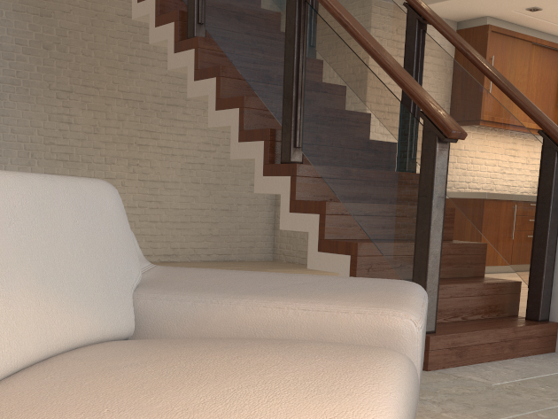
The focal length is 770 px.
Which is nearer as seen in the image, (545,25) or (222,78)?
(222,78)

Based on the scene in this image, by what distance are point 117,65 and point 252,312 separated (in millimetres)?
7012

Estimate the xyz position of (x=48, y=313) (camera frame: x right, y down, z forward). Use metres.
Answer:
(-0.44, 0.20, 1.47)

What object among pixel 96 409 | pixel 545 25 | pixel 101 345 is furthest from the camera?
pixel 545 25

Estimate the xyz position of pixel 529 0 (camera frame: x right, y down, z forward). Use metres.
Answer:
(2.52, -2.06, 8.22)

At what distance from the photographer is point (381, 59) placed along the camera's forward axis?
12.1 ft

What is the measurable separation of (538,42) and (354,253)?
21.8 feet

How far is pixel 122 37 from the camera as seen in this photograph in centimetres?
846

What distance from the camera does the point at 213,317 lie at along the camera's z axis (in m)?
1.83

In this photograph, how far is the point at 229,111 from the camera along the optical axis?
4666mm

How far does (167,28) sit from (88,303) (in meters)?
3.86

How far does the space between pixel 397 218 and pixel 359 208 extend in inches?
10.4

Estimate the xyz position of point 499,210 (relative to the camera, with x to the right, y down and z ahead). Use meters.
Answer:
(1.20, 0.01, 4.25)

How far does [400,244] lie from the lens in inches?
142

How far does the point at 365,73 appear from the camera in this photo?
3836 millimetres

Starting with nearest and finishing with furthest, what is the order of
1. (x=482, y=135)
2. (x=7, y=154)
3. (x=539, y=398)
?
(x=539, y=398) → (x=482, y=135) → (x=7, y=154)

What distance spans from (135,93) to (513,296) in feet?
18.0

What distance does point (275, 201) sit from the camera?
9.69 meters

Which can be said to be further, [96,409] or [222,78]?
[222,78]

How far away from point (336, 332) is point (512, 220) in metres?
2.67

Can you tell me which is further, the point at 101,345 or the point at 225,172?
the point at 225,172

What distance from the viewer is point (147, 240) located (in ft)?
28.4

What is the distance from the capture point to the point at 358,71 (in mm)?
3877
